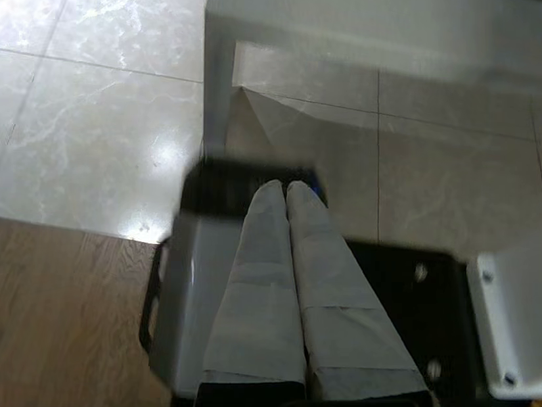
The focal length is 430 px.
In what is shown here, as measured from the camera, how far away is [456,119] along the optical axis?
5.256 ft

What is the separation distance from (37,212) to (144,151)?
35.6cm

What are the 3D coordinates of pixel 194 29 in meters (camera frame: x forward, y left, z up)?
(1.509, 0.272, 0.614)

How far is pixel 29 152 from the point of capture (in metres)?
1.242

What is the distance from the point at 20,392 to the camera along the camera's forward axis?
3.070 ft

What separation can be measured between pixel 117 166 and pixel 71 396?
64.8cm

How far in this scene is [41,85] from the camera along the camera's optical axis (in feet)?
4.407

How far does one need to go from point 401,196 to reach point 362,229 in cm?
18.6

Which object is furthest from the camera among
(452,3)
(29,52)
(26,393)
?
(29,52)

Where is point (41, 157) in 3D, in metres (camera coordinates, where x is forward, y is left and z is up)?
(1.241, 0.691, 0.139)

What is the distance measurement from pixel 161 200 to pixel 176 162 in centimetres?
13.3

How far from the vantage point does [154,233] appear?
1194 millimetres

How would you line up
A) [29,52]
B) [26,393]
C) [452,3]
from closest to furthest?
[452,3], [26,393], [29,52]

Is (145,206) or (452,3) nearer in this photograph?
(452,3)

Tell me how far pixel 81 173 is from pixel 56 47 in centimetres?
50.0

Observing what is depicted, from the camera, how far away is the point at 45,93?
1.334 m

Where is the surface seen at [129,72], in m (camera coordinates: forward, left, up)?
(1.408, 0.476, 0.436)

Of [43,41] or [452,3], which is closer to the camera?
[452,3]

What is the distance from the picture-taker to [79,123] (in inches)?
51.33

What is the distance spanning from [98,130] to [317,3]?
97.6cm

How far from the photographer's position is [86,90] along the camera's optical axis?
135.8 centimetres

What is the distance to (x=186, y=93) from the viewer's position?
1.409 metres

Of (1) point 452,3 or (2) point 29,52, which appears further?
(2) point 29,52
